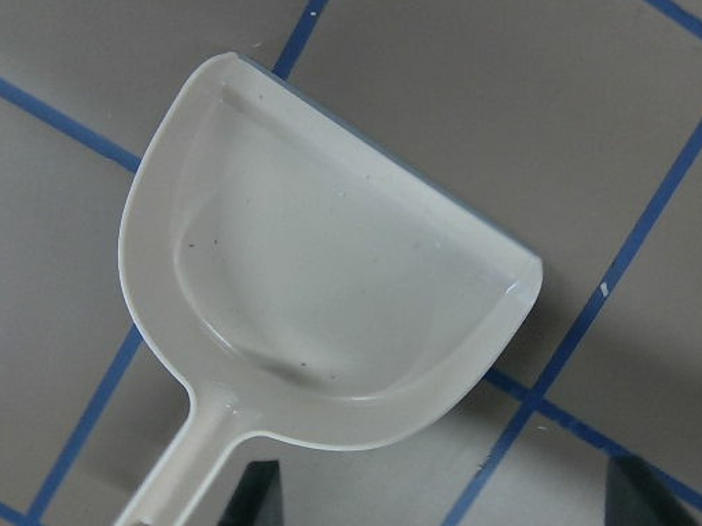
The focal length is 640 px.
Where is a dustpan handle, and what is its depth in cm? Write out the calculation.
Pixel: (214, 427)
Edge pixels: (147, 476), (192, 511)
Apparent size = √((192 - 147)² + (511 - 476)²) = 57 px
Actual size ≈ 3.1 cm
Distance = focal length × actual size / apparent size = 640 × 3.1 / 57 = 34.8 cm
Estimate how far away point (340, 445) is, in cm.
38.8
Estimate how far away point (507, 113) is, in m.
0.383
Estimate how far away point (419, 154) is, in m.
0.385
